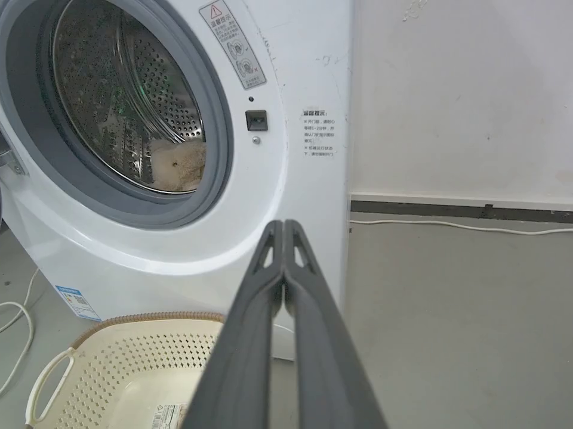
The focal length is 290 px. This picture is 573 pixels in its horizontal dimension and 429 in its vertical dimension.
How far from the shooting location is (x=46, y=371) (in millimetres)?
417

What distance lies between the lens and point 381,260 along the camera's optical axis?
0.792 meters

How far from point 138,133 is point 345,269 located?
513 mm

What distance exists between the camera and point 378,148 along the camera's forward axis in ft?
2.764

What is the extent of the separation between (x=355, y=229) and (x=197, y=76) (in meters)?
0.706

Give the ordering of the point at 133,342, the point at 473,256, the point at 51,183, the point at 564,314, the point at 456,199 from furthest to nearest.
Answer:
the point at 456,199 → the point at 473,256 → the point at 564,314 → the point at 133,342 → the point at 51,183

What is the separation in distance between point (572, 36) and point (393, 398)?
83.3cm

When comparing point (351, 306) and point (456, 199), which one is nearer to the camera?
point (351, 306)

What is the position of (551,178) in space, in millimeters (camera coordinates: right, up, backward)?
(700, 96, -775)

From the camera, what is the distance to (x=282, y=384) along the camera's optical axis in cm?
54.4

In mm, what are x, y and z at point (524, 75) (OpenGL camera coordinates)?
(546, 321, -667)

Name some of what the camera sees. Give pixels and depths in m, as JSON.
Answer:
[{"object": "grey warning label", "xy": [233, 44], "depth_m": 0.273}]

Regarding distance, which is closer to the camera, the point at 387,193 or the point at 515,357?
the point at 515,357

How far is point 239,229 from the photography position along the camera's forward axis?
40.7 cm

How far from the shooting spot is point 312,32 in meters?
0.238

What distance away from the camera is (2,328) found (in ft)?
2.289

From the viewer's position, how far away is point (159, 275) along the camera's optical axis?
484 millimetres

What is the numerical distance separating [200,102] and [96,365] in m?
0.501
